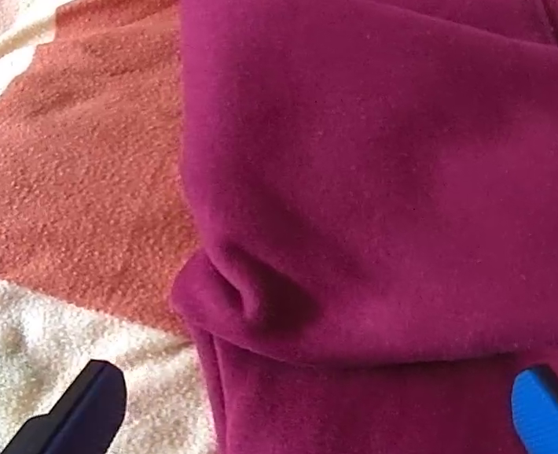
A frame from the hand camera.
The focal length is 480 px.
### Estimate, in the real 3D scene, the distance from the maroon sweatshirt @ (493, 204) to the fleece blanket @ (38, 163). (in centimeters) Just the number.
17.6

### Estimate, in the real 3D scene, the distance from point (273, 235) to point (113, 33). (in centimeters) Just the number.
14.8

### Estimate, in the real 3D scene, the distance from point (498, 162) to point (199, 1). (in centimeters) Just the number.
12.5

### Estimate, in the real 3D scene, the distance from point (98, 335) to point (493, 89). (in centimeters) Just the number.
16.5

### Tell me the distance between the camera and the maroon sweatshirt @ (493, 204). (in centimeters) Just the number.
14.0

